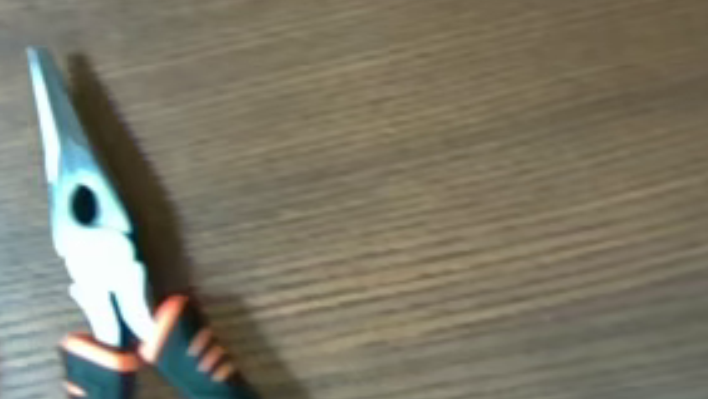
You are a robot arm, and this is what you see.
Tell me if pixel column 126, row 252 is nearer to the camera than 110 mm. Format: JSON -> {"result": false}
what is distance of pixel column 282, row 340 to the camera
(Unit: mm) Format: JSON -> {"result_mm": 213}
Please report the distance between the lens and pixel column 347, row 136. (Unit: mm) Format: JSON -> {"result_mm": 219}
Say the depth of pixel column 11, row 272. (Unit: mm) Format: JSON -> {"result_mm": 220}
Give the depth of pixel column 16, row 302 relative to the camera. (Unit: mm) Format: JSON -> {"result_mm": 219}
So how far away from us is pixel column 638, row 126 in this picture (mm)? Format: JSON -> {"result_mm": 215}
